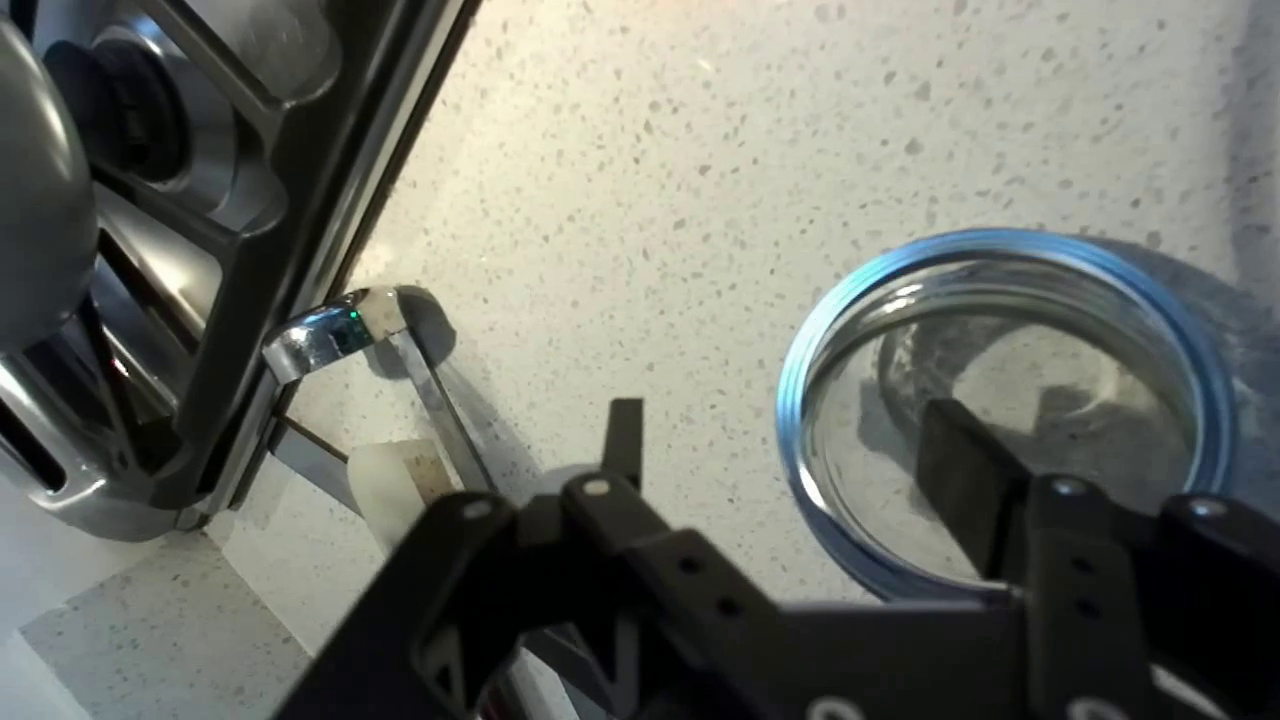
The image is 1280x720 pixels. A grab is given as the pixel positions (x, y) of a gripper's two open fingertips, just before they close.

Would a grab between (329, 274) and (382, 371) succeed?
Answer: Yes

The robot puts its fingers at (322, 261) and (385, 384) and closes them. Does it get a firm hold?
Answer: Yes

